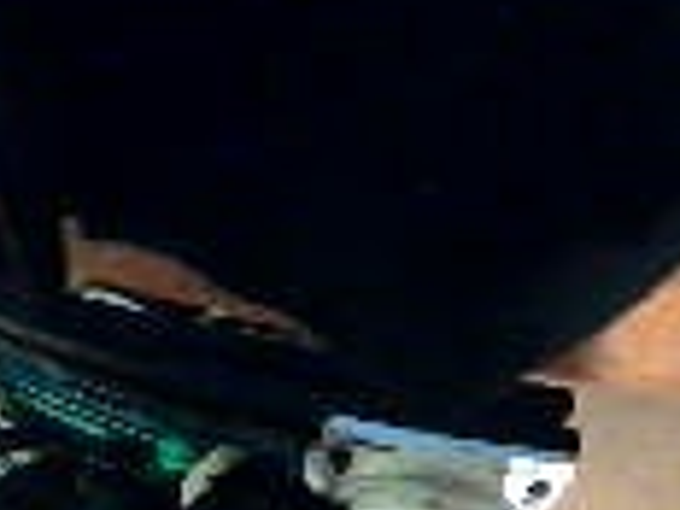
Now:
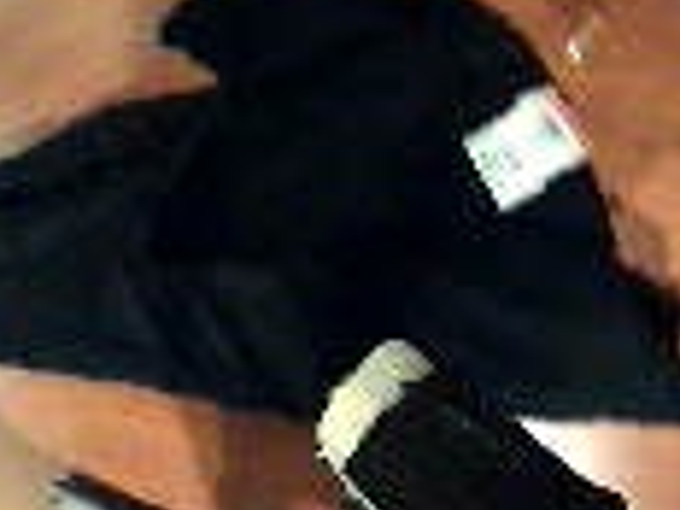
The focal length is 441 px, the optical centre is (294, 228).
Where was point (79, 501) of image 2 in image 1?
out of view
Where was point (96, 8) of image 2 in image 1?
out of view
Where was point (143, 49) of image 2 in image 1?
out of view
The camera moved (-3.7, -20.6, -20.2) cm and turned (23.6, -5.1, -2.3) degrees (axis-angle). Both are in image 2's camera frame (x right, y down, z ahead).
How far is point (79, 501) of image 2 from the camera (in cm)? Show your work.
In image 1: out of view, so can't triangulate
Estimated depth ~ 52.0 cm
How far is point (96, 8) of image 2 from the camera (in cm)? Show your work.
In image 1: out of view, so can't triangulate
Estimated depth ~ 32.0 cm
